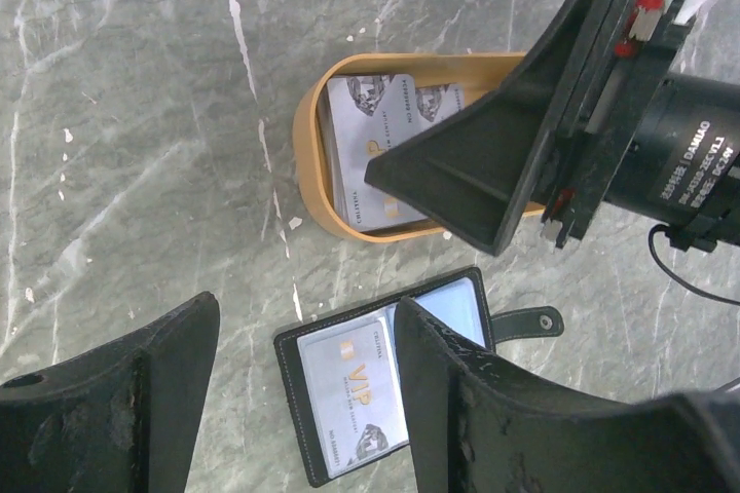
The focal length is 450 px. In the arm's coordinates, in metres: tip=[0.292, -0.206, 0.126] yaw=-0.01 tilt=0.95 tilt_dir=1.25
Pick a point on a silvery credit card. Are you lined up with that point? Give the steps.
Silvery credit card: pixel (347, 351)
Where the gripper would land if lowered vertically: (235, 278)
Offset right in the image ≈ 0.069 m
Offset up in the image ≈ -0.047 m
Image right, in the arm's axes = (cos(yaw), sin(yaw)) = (cos(-0.01), sin(-0.01)) = (1.000, -0.010)
Image up, in the arm's axes = (-sin(yaw), cos(yaw)) = (0.010, 1.000)
Move = offset right × image right + offset up × image up = 0.069 × (1.000, -0.010) + (-0.047) × (0.010, 1.000) = (0.069, -0.048) m
New position = tip + move = (0.292, -0.206) + (0.069, -0.048) = (0.361, -0.254) m
Distance to move = √(0.069² + (-0.048)²) = 0.084 m
Lined up (within 0.02 m)? 0.084 ≥ 0.02, so no
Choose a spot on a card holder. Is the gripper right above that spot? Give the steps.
Card holder: pixel (534, 323)
Where the gripper would land if lowered vertically: (235, 278)
Offset right in the image ≈ 0.207 m
Offset up in the image ≈ -0.034 m
Image right, in the arm's axes = (cos(yaw), sin(yaw)) = (cos(-0.01), sin(-0.01)) = (1.000, -0.010)
Image up, in the arm's axes = (-sin(yaw), cos(yaw)) = (0.010, 1.000)
Move = offset right × image right + offset up × image up = 0.207 × (1.000, -0.010) + (-0.034) × (0.010, 1.000) = (0.207, -0.036) m
New position = tip + move = (0.292, -0.206) + (0.207, -0.036) = (0.499, -0.242) m
Distance to move = √(0.207² + (-0.036)²) = 0.210 m
Lined up (within 0.02 m)? 0.210 ≥ 0.02, so no
